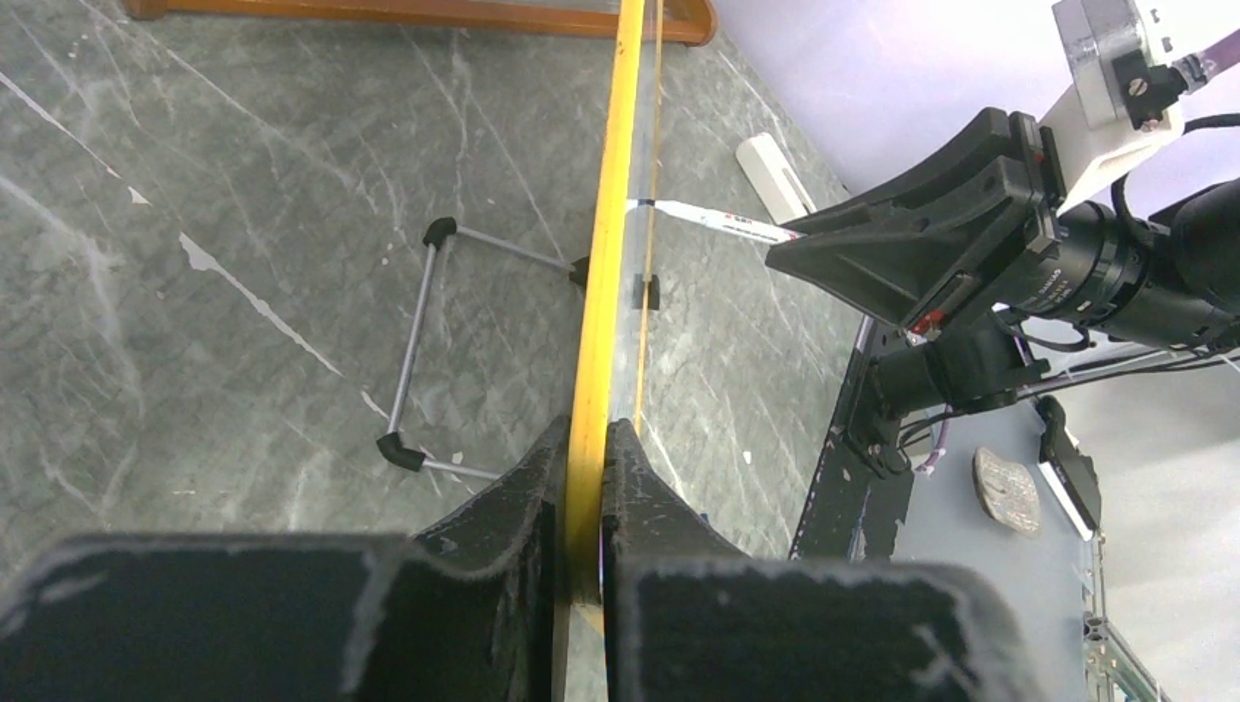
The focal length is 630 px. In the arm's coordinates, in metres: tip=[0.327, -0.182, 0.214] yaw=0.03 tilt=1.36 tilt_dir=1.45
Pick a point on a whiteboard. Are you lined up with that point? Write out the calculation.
Whiteboard: pixel (600, 293)
Spot straight below the gripper: (348, 533)
Gap right in the picture ≈ -0.019 m (measured in the arm's xy plane; from this camera angle, the point appears right of the landing spot)
Gap up in the picture ≈ 0.017 m
Picture right, in the arm's axes = (cos(yaw), sin(yaw)) = (cos(0.03), sin(0.03)) = (1.000, 0.030)
Picture up, in the arm's axes = (-sin(yaw), cos(yaw)) = (-0.030, 1.000)
Move = gap right × picture right + gap up × picture up = -0.019 × (1.000, 0.030) + 0.017 × (-0.030, 1.000) = (-0.020, 0.016) m
Goal = tip + move = (0.327, -0.182) + (-0.020, 0.016) = (0.307, -0.166) m
Distance to move = √((-0.020)² + 0.016²) = 0.026 m
Lined up (within 0.02 m)? 0.026 ≥ 0.02, so no
